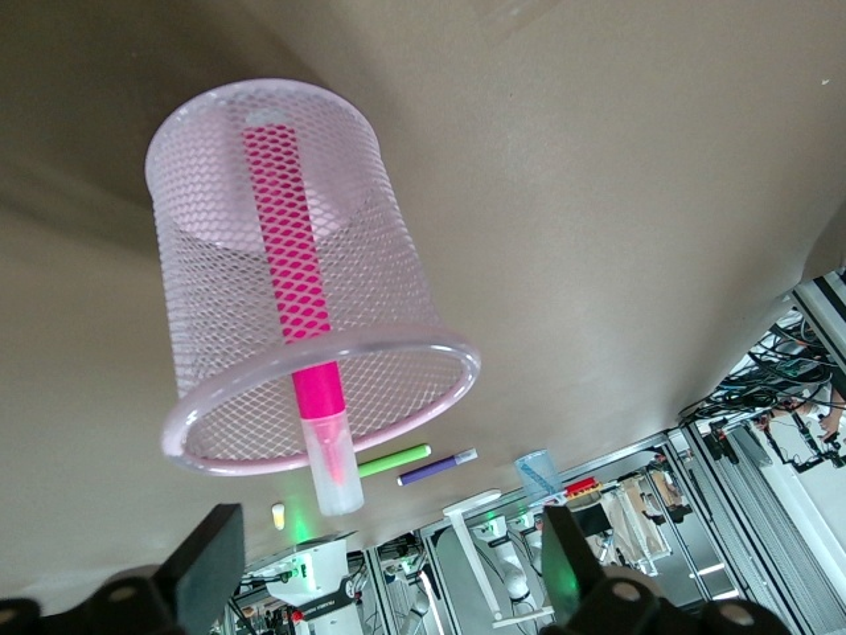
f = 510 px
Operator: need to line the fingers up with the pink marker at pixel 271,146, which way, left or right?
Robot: Left
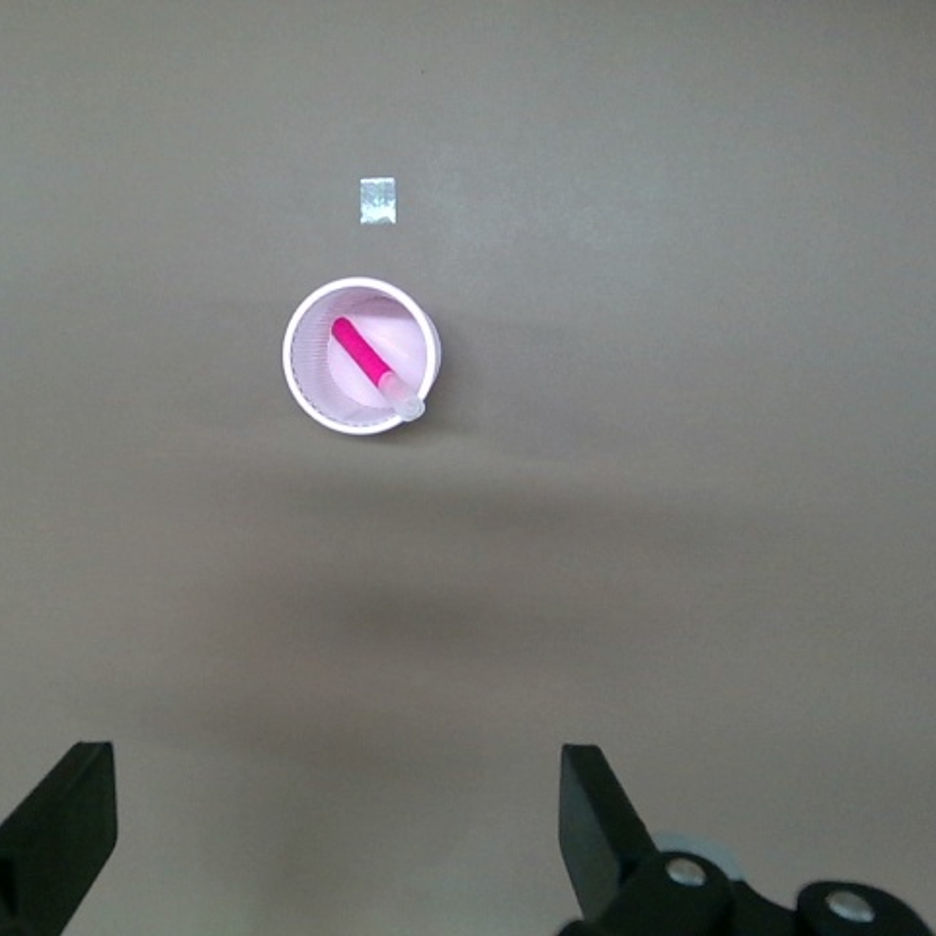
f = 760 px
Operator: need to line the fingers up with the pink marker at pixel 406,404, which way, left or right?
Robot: Right
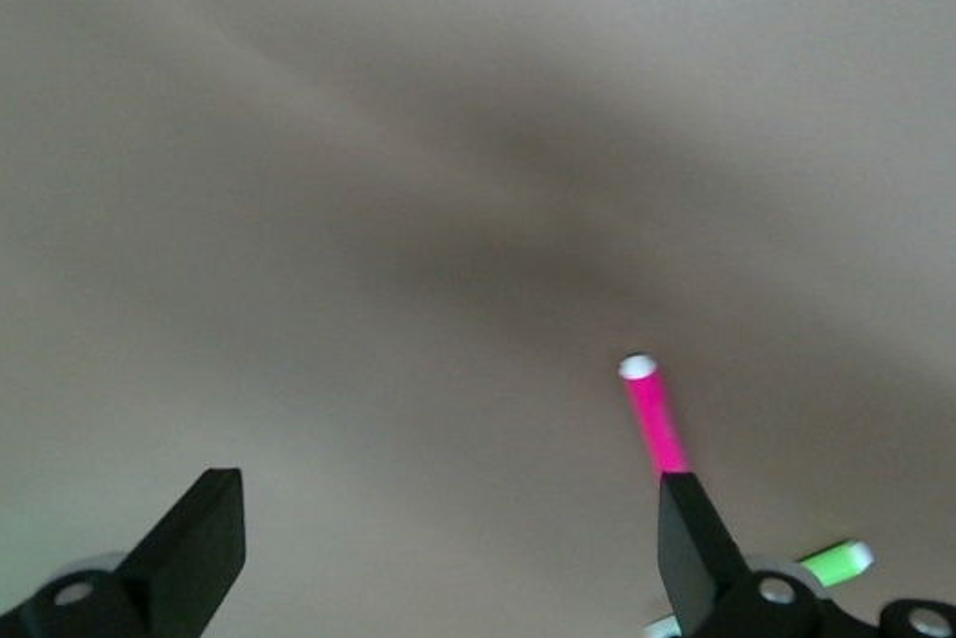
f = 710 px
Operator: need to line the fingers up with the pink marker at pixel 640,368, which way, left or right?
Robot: Right
